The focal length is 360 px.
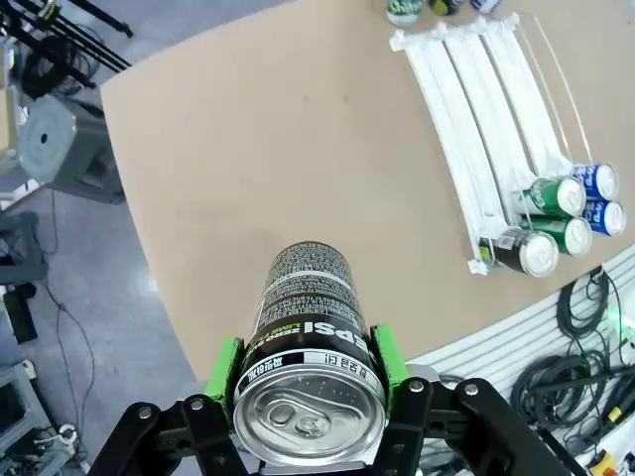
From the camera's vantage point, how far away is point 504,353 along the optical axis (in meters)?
0.69

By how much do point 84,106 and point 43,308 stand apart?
3.456 feet

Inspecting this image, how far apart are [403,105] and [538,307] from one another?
0.54 m

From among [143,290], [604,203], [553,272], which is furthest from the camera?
[143,290]

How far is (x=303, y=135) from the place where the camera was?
506 millimetres

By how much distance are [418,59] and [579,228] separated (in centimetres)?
34.0

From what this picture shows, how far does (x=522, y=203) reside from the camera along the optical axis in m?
0.47

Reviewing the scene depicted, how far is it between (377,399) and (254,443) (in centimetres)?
4.5

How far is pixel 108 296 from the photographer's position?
141.4cm

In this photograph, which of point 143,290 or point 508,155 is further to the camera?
point 143,290

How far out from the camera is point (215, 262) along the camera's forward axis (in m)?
0.52

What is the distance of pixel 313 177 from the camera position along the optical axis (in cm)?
51.2

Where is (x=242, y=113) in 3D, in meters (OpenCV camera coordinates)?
(-0.108, -0.190, 0.502)

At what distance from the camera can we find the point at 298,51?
0.49 metres

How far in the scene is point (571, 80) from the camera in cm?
49.6

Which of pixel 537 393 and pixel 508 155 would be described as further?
pixel 537 393

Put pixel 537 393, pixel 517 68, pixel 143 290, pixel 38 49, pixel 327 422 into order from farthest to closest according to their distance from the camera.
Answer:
1. pixel 143 290
2. pixel 38 49
3. pixel 537 393
4. pixel 517 68
5. pixel 327 422

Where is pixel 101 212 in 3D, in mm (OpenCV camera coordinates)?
(-936, -129, 1380)

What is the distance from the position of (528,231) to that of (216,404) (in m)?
0.42

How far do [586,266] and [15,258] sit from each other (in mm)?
2234

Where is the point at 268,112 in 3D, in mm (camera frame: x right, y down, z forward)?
(-70, -190, 502)

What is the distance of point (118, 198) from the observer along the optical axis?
1.35 meters

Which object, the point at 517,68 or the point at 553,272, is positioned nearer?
the point at 517,68
